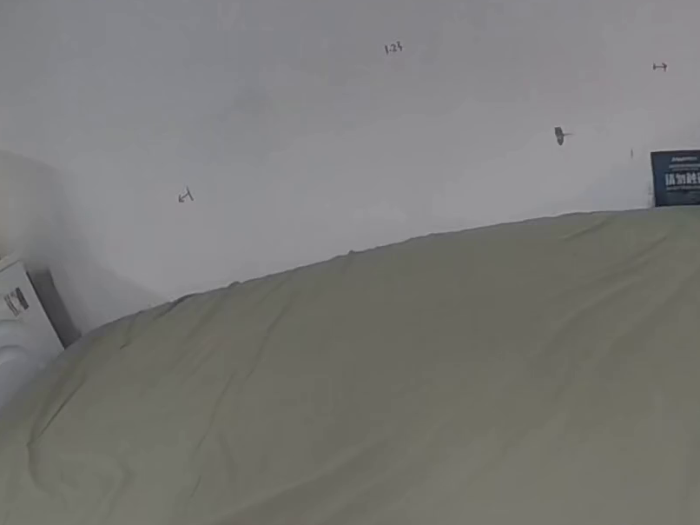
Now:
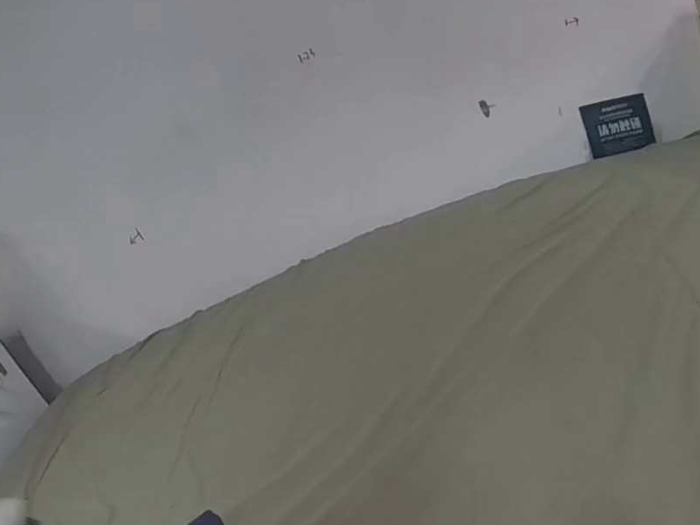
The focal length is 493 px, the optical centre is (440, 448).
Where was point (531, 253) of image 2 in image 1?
[597, 291]
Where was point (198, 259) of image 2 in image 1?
[244, 230]
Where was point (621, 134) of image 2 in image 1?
[686, 186]
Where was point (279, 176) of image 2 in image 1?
[342, 163]
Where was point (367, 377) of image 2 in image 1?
[422, 387]
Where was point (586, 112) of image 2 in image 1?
[657, 158]
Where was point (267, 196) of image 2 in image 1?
[326, 180]
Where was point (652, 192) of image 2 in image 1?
out of view
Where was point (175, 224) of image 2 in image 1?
[227, 191]
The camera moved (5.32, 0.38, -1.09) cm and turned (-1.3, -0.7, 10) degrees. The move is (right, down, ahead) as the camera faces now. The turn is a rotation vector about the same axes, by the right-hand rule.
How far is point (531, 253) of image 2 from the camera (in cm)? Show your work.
In image 1: (597, 291)
Lens distortion: too large to triangulate
Depth by eye ≈ 61.9 cm
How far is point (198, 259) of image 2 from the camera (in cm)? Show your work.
In image 1: (244, 230)
Lens distortion: too large to triangulate
Depth by eye ≈ 118.2 cm
